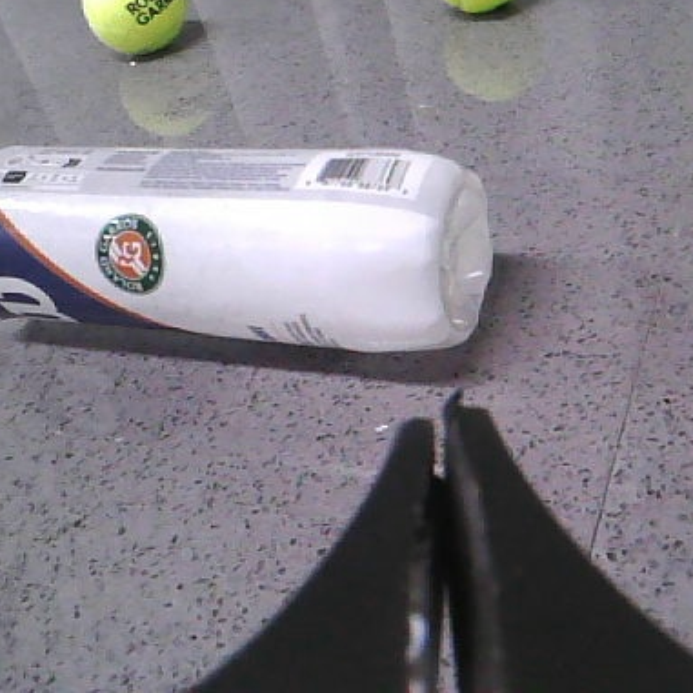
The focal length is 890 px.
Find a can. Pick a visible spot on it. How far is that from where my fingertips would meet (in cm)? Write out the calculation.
Where the fingertips would meet: pixel (451, 481), depth ≈ 11.7 cm
Can: pixel (322, 248), depth ≈ 28.7 cm
Ahead = object depth - fingertip depth = 28.7 - 11.7 = 17.0 cm
Right of the fingertips ≈ -3.7 cm
Down from the fingertips ≈ -2.8 cm
Straight-line distance = √(ahead² + right² + down²) = √(17.0² + (-3.7)² + (-2.8)²) = 17.6 cm
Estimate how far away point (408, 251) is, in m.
0.278
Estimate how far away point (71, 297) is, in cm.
33.4
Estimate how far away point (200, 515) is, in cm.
29.0
